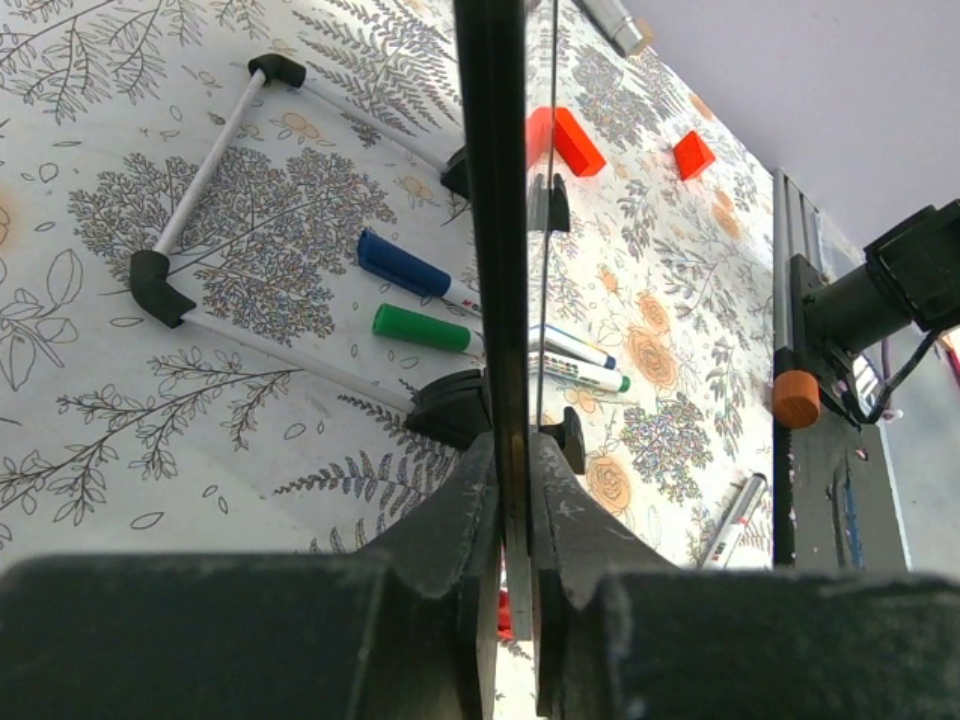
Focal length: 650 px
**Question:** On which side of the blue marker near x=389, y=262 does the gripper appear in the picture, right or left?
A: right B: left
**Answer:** A: right

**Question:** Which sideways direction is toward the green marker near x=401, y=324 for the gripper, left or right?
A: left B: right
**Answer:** A: left

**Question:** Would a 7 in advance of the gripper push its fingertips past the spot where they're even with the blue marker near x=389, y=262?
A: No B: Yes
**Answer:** B: Yes

